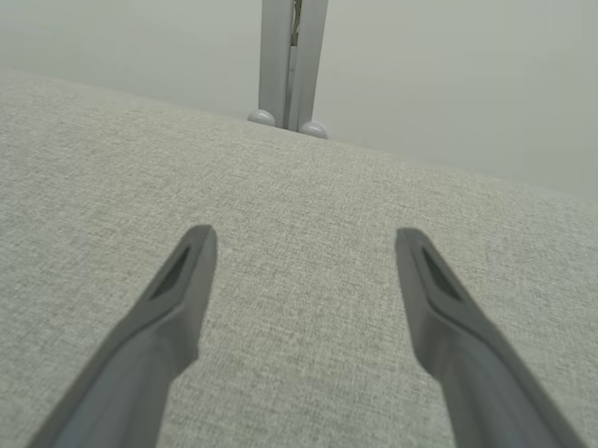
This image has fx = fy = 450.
### From where the camera sits, does the metal frame post at x=292, y=3 lie nearer than the spot at pixel x=283, y=222? Yes or no?
No

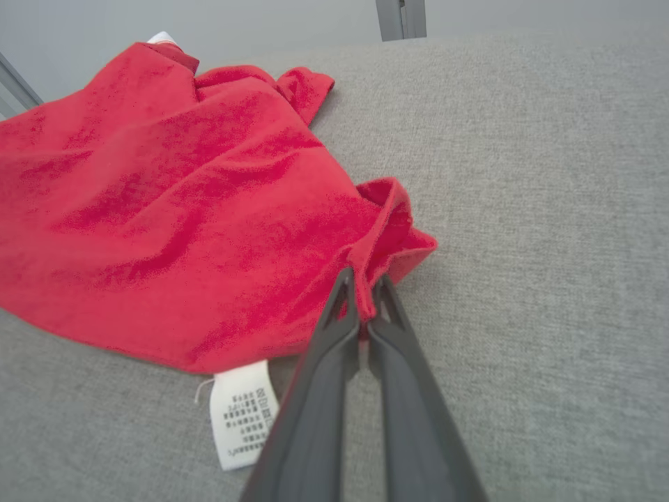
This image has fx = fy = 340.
### From where the camera sits, does the hem at x=201, y=360 lie nearer than the spot at pixel x=59, y=33? Yes or no?
Yes

